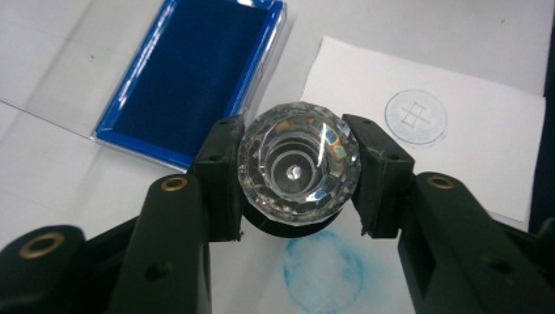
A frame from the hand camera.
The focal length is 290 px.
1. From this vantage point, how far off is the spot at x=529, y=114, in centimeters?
18.2 cm
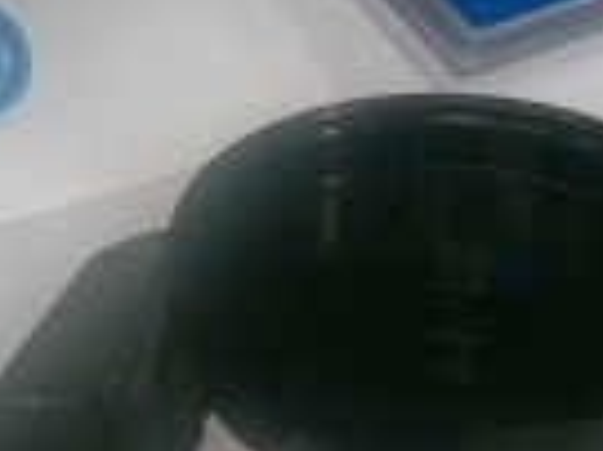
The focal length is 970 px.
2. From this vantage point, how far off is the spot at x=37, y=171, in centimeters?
18.7 cm
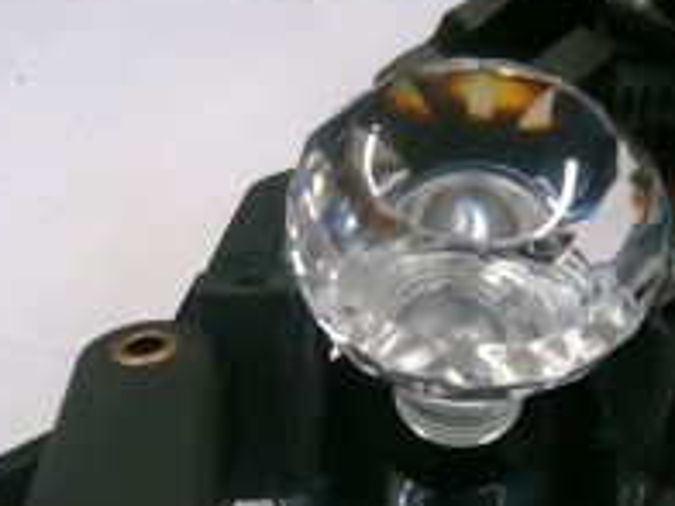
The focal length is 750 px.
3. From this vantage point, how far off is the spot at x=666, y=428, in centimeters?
7.9 cm
